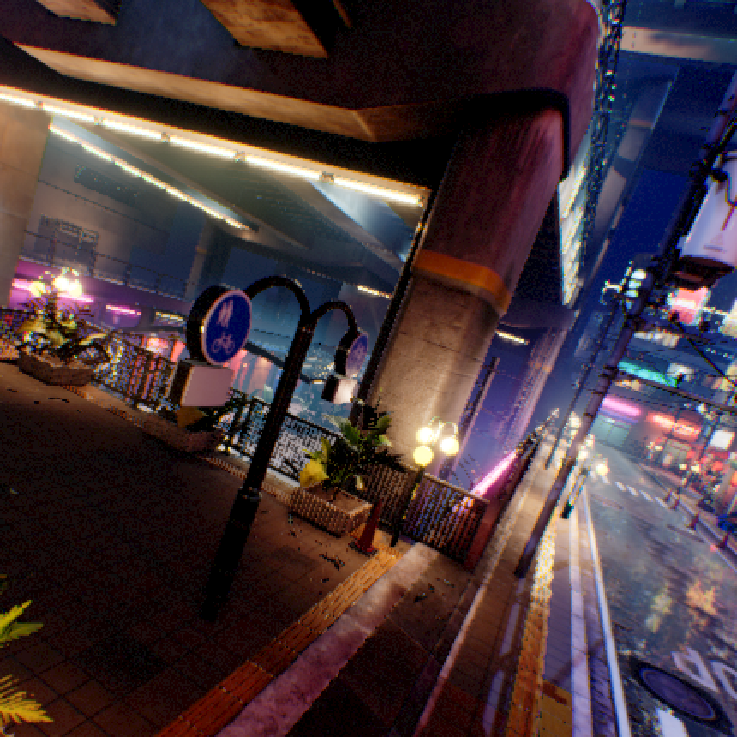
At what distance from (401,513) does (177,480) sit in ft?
12.1

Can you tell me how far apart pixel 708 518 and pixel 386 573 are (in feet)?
96.0

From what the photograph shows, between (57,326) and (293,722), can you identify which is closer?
(293,722)

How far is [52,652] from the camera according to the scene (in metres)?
4.05

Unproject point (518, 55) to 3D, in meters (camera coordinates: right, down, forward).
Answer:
(2.34, -4.94, 9.48)

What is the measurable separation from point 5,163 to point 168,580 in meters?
18.7

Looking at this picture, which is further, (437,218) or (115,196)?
(115,196)

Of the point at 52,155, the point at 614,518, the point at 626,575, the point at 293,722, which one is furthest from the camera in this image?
the point at 52,155

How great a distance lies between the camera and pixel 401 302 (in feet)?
35.0

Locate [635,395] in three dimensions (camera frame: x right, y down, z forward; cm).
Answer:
(3122, 353, 6755)

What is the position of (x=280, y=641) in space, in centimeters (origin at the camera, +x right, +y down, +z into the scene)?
(-91, 279, 530)

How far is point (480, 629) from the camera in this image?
763 cm

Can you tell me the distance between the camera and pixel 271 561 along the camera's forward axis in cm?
694

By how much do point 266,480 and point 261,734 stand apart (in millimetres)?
6097

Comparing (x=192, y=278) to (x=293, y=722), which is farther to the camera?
(x=192, y=278)

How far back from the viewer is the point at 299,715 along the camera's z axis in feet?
14.2

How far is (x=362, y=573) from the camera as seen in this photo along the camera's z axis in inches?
298

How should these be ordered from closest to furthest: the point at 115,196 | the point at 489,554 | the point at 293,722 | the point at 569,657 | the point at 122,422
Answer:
the point at 293,722 < the point at 569,657 < the point at 122,422 < the point at 489,554 < the point at 115,196

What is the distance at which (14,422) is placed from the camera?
8.30 metres

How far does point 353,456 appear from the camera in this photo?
29.5ft

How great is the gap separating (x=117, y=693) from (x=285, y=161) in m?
11.6

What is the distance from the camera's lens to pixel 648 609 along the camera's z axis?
39.4 feet

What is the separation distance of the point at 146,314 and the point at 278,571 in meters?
23.1
